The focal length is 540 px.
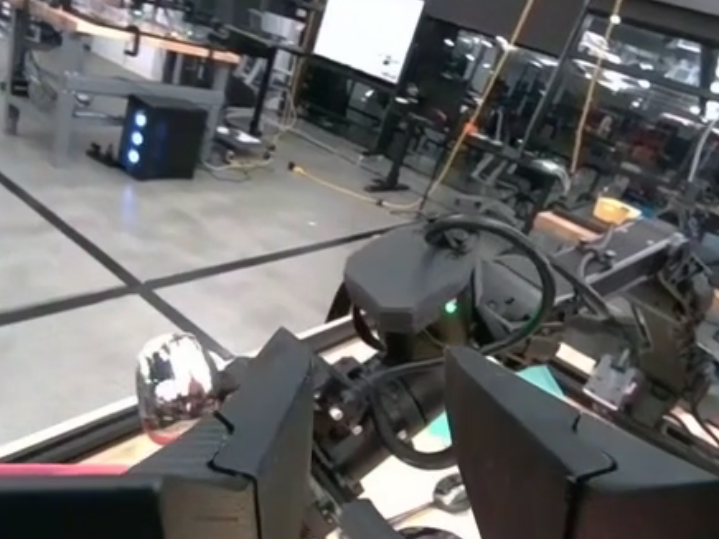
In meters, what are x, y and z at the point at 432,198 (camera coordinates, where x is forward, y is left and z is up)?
(4.894, -0.655, 0.641)

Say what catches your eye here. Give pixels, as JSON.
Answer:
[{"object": "shiny spoon bowl", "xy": [173, 384]}]

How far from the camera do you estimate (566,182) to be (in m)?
3.934

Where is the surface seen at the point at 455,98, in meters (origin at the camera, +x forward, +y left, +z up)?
(4.242, -0.748, 1.342)

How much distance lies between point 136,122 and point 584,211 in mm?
2542

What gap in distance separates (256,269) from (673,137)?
3369 millimetres

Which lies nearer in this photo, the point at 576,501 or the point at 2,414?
the point at 576,501

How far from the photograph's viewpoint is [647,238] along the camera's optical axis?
46.8cm

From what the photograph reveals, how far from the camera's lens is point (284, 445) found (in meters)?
0.073

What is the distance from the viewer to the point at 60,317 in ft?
6.150

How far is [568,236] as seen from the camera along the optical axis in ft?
6.494

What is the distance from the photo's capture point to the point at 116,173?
3.231 meters

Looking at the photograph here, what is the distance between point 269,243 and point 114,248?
0.883m

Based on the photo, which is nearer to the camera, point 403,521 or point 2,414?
point 403,521

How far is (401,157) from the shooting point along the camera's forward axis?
15.732 feet

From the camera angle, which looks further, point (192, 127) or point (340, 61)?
point (340, 61)

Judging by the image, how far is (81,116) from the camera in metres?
3.140

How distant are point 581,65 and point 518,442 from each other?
4974 mm
